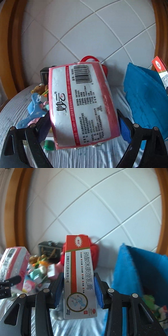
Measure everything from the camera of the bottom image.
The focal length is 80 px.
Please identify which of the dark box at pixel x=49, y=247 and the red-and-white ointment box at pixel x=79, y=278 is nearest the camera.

the red-and-white ointment box

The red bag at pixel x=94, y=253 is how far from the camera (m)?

0.613 m

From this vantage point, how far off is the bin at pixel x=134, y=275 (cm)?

18.5 cm

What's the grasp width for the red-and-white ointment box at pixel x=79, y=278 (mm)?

40 mm

